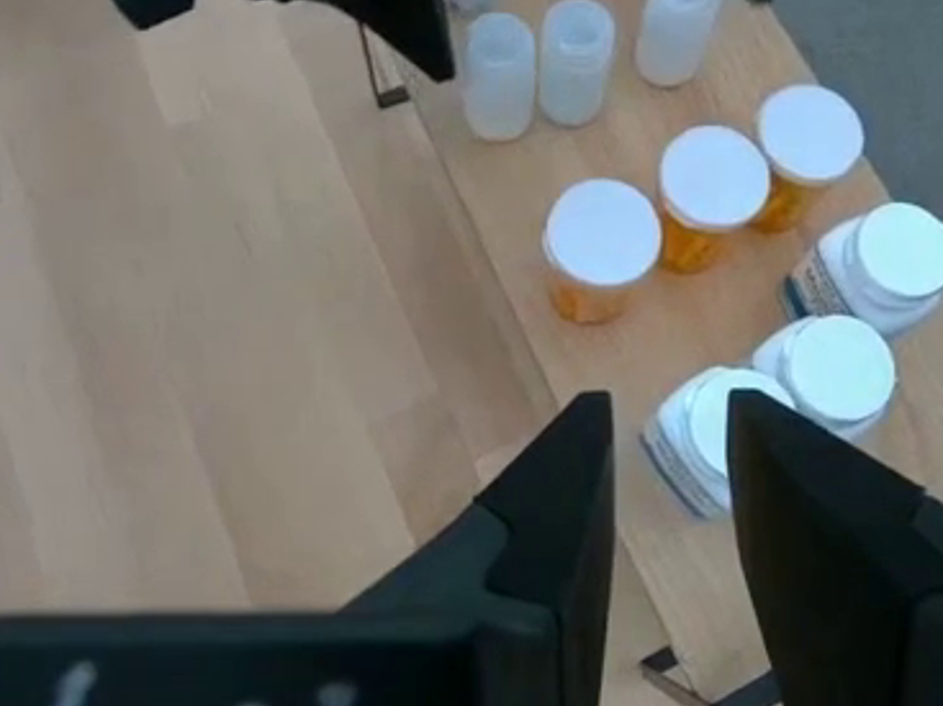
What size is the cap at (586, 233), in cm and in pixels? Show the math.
True span ≈ 4.4 cm
Opposite edges: (546, 233), (659, 233)
Apparent span = 659 − 546 = 113 px
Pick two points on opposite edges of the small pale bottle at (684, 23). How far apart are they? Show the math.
True span ≈ 3.3 cm
Opposite edges: (642, 13), (712, 31)
Apparent span = √((712 − 642)² + (31 − 13)²) = 72 px
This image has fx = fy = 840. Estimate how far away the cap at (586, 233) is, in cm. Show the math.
Distance from the camera = focal length × true span / apparent span = 840 × 4.4 / 113 = 32.7 cm
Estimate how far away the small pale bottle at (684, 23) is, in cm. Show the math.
Distance from the camera = focal length × true span / apparent span = 840 × 3.3 / 72 = 38.5 cm
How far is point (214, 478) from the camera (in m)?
0.48
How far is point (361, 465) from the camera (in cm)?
49.2
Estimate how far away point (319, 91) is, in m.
0.57
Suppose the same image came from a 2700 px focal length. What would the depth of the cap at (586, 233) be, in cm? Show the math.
Distance from the camera = focal length × true span / apparent span = 2700 × 4.4 / 113 = 105.1 cm
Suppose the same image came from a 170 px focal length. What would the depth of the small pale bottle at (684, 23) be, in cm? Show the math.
Distance from the camera = focal length × true span / apparent span = 170 × 3.3 / 72 = 7.8 cm
